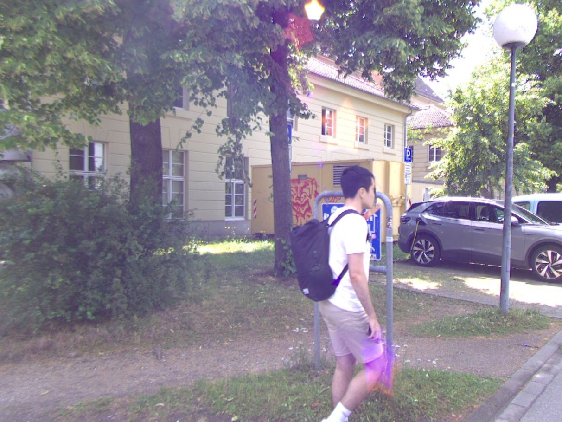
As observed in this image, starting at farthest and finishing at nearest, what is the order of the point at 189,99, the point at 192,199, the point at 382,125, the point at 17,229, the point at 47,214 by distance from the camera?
the point at 382,125, the point at 192,199, the point at 189,99, the point at 47,214, the point at 17,229

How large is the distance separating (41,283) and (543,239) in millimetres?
8571

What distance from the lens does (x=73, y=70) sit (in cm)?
452

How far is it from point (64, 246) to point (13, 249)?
1.75ft

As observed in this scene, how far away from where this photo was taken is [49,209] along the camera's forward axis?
4.90m

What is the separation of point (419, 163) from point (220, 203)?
2528 centimetres

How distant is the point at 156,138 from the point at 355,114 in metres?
13.3

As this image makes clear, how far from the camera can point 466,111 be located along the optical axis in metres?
15.8

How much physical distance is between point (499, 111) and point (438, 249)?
29.4 feet

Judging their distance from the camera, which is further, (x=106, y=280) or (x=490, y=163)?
(x=490, y=163)

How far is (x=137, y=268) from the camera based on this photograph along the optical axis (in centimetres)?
544

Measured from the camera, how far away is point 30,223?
16.8 ft

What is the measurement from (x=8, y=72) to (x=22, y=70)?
326 mm

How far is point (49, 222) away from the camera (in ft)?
17.4

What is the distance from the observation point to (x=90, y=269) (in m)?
5.44

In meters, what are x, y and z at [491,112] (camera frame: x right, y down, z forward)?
(7.26, -3.26, 15.25)

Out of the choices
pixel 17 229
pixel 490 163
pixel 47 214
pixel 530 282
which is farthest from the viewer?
pixel 490 163

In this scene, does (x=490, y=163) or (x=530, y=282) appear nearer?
(x=530, y=282)

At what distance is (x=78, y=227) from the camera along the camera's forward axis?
5.50 metres

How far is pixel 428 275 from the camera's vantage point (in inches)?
360

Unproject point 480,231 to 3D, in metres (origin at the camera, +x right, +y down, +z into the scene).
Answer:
(4.35, 0.44, 9.67)

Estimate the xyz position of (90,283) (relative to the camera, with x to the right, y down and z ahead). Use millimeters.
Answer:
(-1973, 729, 5046)
